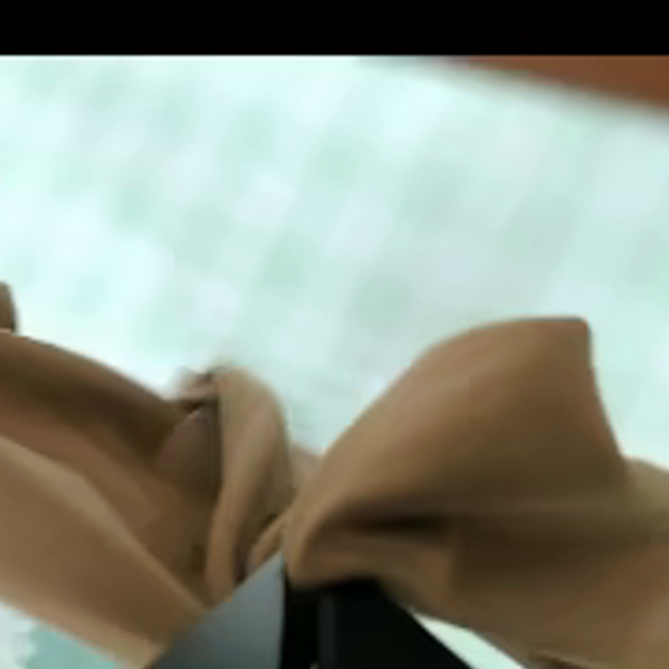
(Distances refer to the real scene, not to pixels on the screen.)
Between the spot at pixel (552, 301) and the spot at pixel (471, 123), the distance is 12.1 centimetres.
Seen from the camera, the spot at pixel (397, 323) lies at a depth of 52.7 centimetres.
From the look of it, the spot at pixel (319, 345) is 54.6 centimetres from the camera.
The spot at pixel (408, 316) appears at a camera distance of 52.5 centimetres.
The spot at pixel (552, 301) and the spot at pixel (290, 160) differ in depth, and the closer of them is the spot at pixel (552, 301).
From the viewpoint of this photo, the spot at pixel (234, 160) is 59.6 centimetres away.
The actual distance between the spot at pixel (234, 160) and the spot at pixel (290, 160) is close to 4.4 centimetres.
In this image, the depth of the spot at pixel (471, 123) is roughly 52.6 centimetres.
